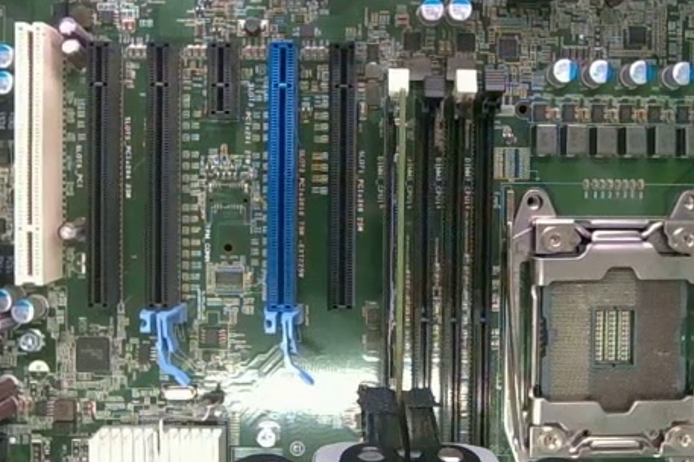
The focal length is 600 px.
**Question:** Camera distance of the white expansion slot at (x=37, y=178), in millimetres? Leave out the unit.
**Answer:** 195

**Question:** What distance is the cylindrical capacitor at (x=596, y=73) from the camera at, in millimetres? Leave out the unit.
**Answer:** 203

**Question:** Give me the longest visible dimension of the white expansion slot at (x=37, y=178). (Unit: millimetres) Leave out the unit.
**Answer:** 85

